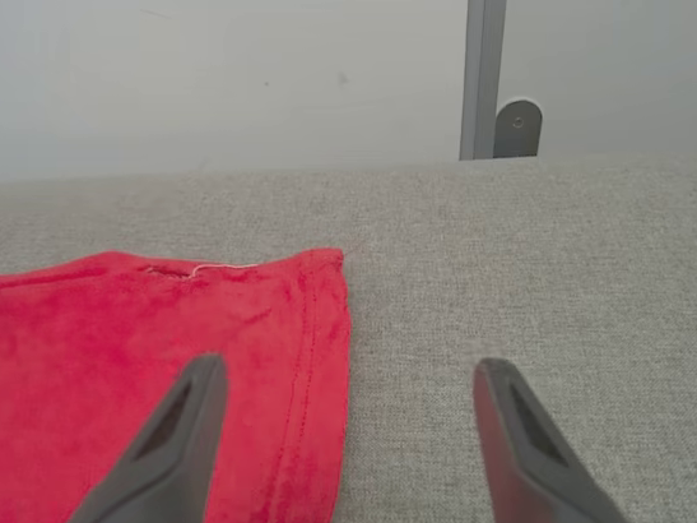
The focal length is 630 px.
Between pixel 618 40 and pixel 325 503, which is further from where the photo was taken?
pixel 618 40

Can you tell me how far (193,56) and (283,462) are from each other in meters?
0.414

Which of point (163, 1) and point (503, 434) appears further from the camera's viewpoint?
point (163, 1)

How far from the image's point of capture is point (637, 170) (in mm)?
323

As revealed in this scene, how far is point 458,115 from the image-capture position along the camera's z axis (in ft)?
1.802

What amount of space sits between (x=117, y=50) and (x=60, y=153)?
125 millimetres

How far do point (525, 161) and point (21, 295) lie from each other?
0.251 m

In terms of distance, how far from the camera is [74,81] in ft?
1.754

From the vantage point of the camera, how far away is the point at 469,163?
1.099 feet

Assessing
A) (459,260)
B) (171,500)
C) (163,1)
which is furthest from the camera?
(163,1)

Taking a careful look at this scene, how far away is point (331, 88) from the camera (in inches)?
21.05

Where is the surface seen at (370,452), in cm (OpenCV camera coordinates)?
(0.7, 6.0, 19.9)

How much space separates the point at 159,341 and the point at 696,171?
274 millimetres

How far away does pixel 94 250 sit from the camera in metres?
0.288

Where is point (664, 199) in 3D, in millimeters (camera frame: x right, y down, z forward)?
(150, -29, 301)

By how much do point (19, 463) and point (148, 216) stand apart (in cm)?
14.0

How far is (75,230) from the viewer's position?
30.4 cm

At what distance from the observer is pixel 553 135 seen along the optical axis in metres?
0.651

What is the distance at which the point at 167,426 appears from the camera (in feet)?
0.300

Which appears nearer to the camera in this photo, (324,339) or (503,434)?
(503,434)

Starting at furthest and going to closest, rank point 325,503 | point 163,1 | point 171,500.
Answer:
1. point 163,1
2. point 325,503
3. point 171,500

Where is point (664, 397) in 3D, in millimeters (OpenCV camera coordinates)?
(105, 45, 210)

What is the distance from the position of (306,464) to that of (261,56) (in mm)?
402
